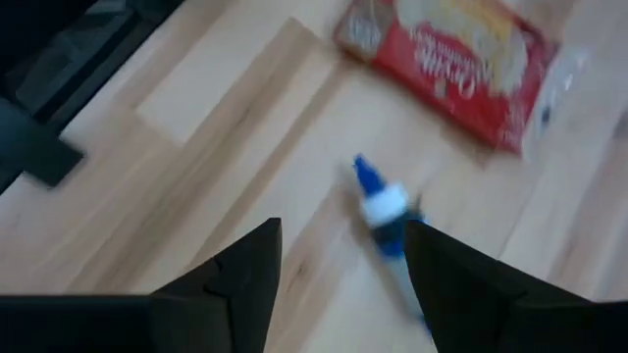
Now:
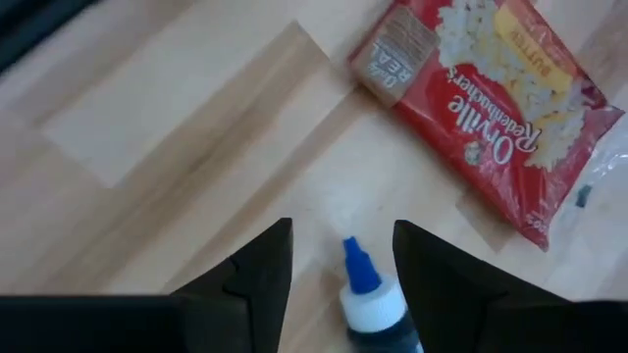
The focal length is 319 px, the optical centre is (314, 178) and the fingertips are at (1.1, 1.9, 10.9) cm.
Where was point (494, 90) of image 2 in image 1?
[449, 39]
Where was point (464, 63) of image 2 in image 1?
[421, 22]
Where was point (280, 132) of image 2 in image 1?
[293, 94]
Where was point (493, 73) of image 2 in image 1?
[445, 26]
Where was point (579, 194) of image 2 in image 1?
[544, 112]
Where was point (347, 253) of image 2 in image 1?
[358, 169]
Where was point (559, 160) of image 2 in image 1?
[516, 85]
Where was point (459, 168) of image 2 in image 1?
[435, 103]
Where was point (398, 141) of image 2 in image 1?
[383, 90]
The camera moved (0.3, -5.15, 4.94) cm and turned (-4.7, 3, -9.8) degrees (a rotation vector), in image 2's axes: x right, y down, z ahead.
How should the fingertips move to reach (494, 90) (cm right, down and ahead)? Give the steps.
In image 1: (449, 39)
Lens distortion: small
Corrected for the turn = (449, 39) rotated by (4.7, -3, 9.8) degrees = (458, 35)
Shift in y = 35 − 90 = -55 px
Pixels from centre = 35 − 178 = -143 px
Depth = (focal length × move down − pixels from centre × move ahead) ÷ shift = (319 × (-5.15) − (-143) × 4.94) ÷ (-55) = (-1642.85 − (-706.42)) ÷ (-55) = -936.43 ÷ (-55) = 17.0 cm
Right of the camera = (x − centre x) × depth ÷ focal length = (494 − 314) × 17.0 ÷ 319 = 9.6 cm
Down from the camera = (y − centre y) × depth ÷ focal length = (90 − 178) × 17.0 ÷ 319 = -4.7 cm
Offset = (right, down, depth) − fingertips = (9.6, -4.7, 17.0) − (1.1, 1.9, 10.9) = (8.5, -6.6, 6.1) cm
If I closed now, would that point be between the fingertips? no
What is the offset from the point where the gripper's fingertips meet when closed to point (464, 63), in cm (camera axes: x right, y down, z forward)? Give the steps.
In image 1: (421, 22)
Lens distortion: small
Corrected for the turn = (421, 22) rotated by (4.7, -3, 9.8) degrees = (434, 12)
Shift in y = 12 − 63 = -51 px
Pixels from centre = 12 − 178 = -166 px
Depth = (focal length × move down − pixels from centre × move ahead) ÷ shift = (319 × (-5.15) − (-166) × 4.94) ÷ (-51) = (-1642.85 − (-820.04)) ÷ (-51) = -822.81 ÷ (-51) = 16.1 cm
Right of the camera ≈ 7.7 cm
Down from the camera ≈ -5.9 cm
Offset = (right, down, depth) − fingertips = (7.7, -5.9, 16.1) − (1.1, 1.9, 10.9) = (6.6, -7.8, 5.2) cm
If I closed now, would that point be between the fingertips? no
